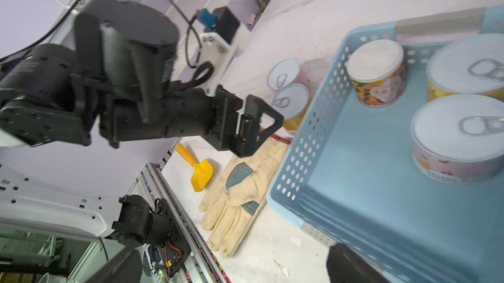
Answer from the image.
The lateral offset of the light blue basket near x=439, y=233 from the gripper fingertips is 232 millimetres to the right.
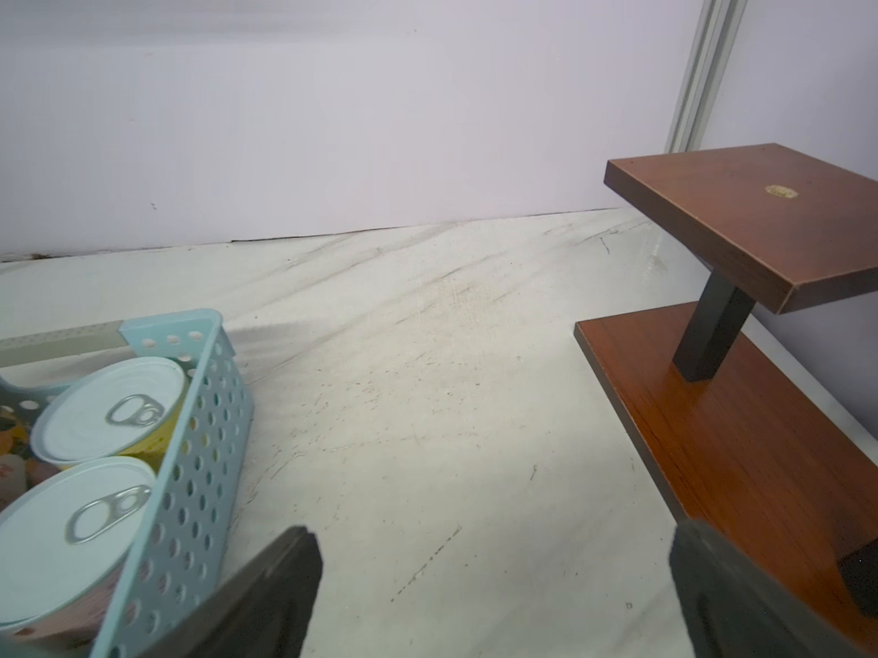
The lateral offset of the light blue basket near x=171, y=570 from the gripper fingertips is 152 millimetres to the left.
